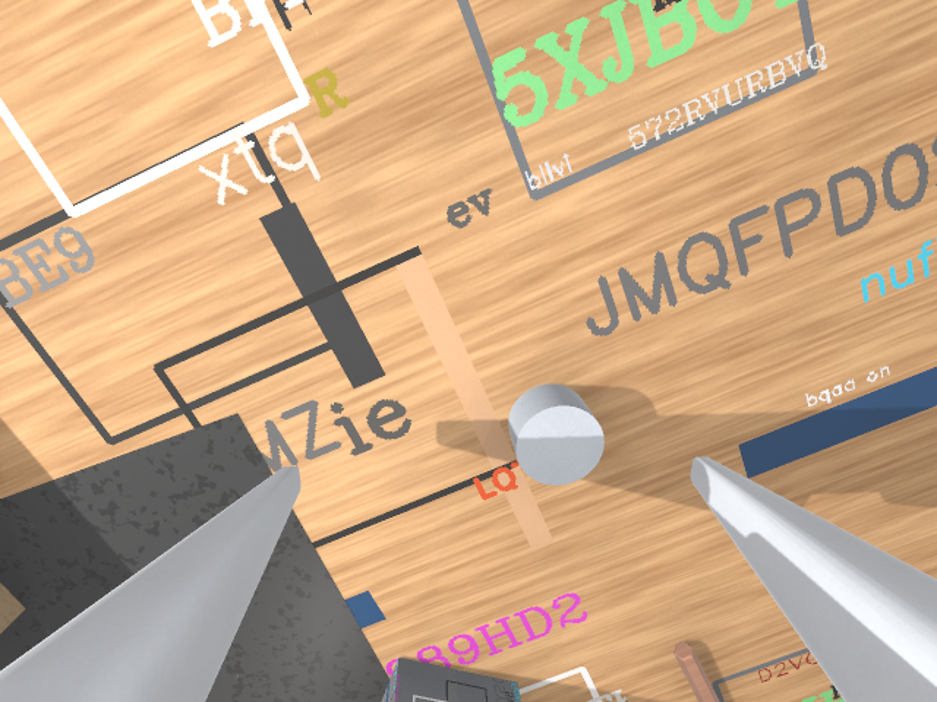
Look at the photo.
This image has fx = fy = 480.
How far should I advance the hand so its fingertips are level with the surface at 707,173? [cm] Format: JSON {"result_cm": 3.6}
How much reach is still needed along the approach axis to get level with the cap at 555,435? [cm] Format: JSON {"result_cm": 1.6}
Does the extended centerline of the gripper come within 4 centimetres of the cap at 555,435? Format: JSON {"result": true}
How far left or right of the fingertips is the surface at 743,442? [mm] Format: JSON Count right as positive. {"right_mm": 91}
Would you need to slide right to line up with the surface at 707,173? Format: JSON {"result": true}
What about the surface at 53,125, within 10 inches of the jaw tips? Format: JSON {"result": true}
